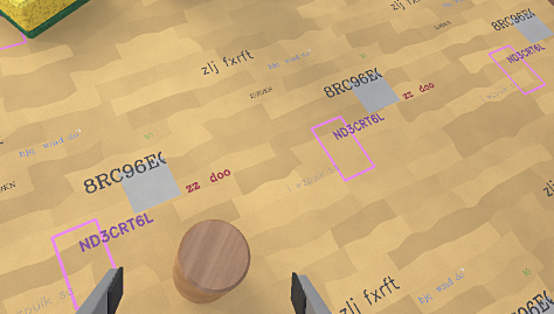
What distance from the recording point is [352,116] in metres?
0.269

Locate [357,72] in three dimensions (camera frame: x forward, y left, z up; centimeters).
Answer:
(28.5, -5.0, 5.6)

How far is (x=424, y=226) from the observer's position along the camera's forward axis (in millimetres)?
251

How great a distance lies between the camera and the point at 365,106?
275 mm

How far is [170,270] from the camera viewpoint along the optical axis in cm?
20.2

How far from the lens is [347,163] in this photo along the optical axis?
0.254 meters

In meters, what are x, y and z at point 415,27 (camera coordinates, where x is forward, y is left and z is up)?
(0.317, -0.095, 0.092)

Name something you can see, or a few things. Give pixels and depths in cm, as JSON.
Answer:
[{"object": "cylinder", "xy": [210, 261], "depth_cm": 16.6}]

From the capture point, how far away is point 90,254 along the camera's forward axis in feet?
0.636

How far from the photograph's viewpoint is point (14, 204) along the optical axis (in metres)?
0.192

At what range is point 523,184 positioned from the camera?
28.2cm
